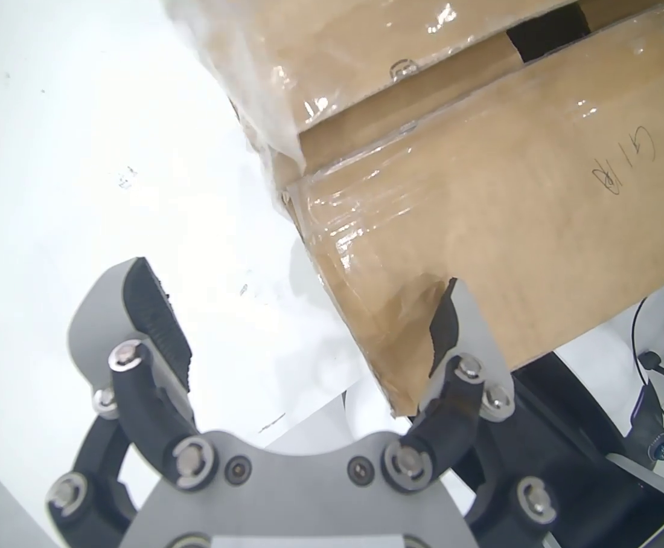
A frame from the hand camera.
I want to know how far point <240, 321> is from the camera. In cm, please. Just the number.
29.7
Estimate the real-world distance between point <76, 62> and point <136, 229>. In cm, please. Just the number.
19.4
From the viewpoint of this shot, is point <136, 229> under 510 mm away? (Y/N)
Y
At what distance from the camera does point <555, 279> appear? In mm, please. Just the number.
140
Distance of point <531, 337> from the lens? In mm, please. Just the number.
145
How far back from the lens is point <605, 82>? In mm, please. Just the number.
124
